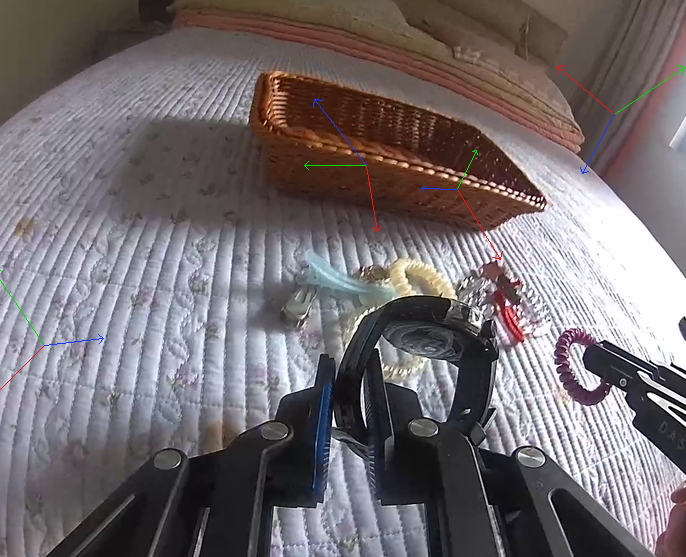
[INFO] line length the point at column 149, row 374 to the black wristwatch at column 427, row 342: 0.13 metres
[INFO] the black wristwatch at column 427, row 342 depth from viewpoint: 0.13 metres
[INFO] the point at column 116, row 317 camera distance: 0.16 metres
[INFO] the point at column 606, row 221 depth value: 0.62 metres
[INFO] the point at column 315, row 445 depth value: 0.07 metres
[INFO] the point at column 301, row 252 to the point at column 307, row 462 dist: 0.18 metres
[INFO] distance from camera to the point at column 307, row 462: 0.07 metres
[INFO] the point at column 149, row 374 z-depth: 0.14 metres
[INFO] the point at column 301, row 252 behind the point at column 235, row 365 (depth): 0.07 metres
